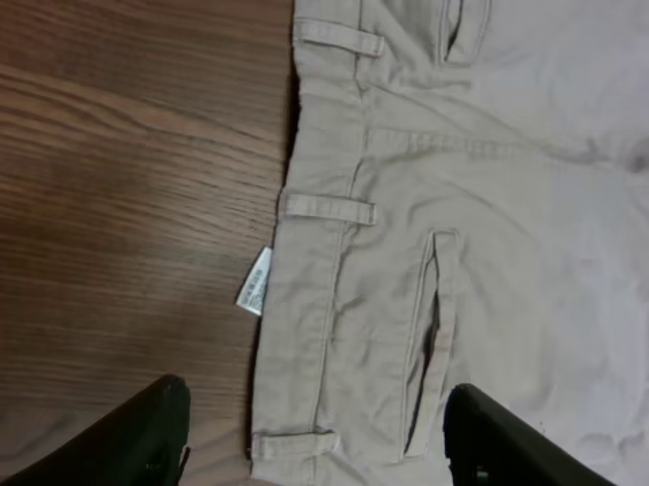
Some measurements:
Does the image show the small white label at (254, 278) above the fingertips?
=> Yes.
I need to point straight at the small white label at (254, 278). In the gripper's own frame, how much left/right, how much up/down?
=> It's 3.7cm to the left and 5.6cm down.
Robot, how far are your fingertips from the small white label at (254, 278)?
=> Estimated at 16.0cm.
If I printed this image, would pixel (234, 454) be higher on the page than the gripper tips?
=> No.
